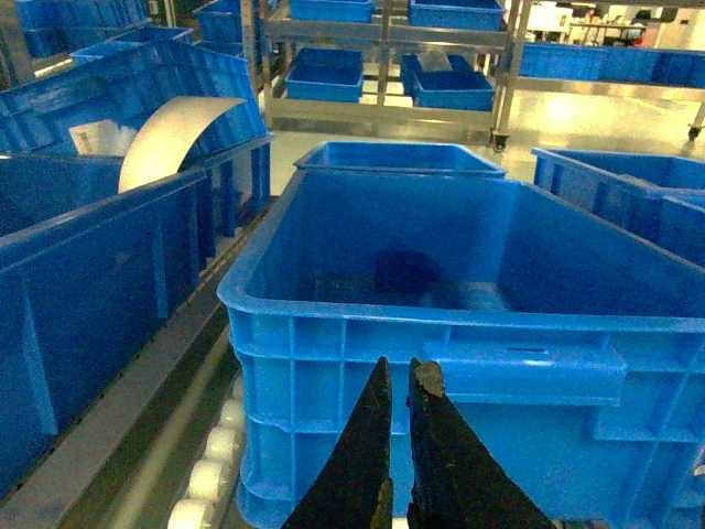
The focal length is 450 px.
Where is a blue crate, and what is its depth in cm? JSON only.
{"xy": [378, 157], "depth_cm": 102.8}
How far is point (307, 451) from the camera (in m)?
0.26
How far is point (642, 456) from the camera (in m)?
0.27
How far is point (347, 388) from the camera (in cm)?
24.5
